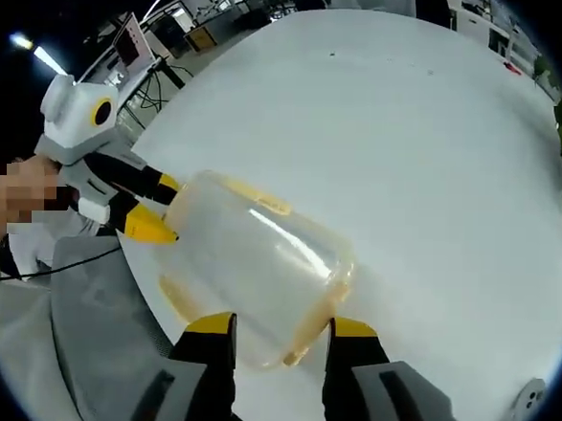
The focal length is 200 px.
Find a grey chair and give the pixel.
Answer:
(94,299)

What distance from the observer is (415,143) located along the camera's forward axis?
19.7 cm

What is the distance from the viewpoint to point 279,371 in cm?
15.3

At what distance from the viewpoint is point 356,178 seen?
207mm

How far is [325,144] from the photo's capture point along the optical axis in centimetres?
23.8

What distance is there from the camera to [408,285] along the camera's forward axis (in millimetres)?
148

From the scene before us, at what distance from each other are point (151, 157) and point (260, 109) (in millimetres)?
298

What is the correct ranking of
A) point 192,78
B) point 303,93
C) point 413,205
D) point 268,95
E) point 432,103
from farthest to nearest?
point 192,78
point 268,95
point 303,93
point 432,103
point 413,205

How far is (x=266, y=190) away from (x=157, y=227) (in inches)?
5.17

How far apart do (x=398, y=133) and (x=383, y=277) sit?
174 mm

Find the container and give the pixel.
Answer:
(257,255)

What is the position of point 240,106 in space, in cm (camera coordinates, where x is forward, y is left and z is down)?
(34.2, 7.5, -19.8)

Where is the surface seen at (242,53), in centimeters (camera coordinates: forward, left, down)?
(50.0, 12.0, -51.4)

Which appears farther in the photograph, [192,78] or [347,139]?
[192,78]

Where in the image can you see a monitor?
[132,40]

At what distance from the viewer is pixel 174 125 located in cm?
42.5

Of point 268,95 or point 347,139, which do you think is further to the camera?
point 268,95

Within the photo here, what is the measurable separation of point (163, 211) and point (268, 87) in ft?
0.99

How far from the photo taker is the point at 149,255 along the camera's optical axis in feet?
0.91

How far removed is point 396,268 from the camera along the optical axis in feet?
0.52
